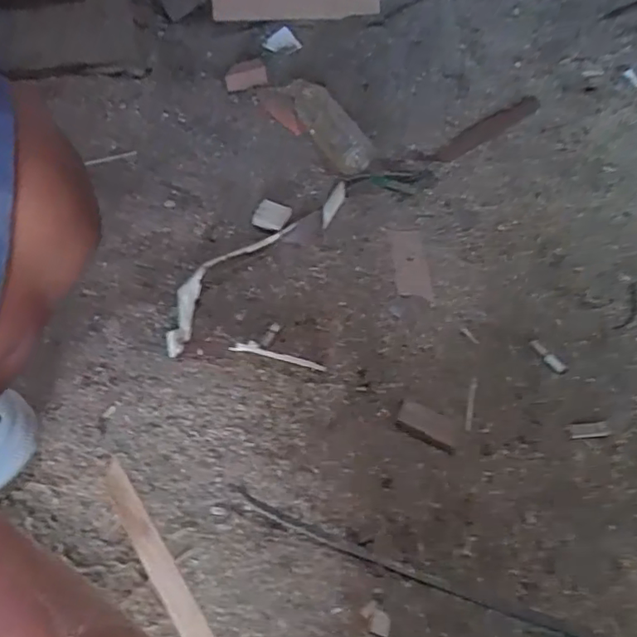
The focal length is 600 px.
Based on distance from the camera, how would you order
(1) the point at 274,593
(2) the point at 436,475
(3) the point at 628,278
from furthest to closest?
(3) the point at 628,278, (2) the point at 436,475, (1) the point at 274,593

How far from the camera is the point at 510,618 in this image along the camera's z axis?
561 mm

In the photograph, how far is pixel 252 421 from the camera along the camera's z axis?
649mm

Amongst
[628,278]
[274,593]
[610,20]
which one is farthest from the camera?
[610,20]

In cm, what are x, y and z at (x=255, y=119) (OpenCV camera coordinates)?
(-9.6, -30.6, 92.2)

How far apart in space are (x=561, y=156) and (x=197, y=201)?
1.818 feet

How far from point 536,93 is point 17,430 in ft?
2.96

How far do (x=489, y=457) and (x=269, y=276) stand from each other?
13.44 inches

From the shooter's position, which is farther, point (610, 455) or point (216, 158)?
point (216, 158)

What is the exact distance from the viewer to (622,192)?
0.88 meters

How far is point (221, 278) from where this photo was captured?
29.50 inches

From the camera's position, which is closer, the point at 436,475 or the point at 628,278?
the point at 436,475

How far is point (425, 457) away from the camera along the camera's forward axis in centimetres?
64.7

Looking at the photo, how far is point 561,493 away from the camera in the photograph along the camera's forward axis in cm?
63.2

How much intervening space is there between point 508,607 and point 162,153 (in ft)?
2.36

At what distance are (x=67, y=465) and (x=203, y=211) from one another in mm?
380

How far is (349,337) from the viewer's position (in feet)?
2.35

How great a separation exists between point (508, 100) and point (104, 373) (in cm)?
76.0

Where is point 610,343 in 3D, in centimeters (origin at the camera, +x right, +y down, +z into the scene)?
(36.0, 3.1, 73.8)

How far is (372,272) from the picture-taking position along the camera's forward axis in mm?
777

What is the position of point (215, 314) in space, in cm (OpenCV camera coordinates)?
(-12.3, -0.4, 71.4)

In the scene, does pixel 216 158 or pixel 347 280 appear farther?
pixel 216 158

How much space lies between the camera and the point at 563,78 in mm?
1007
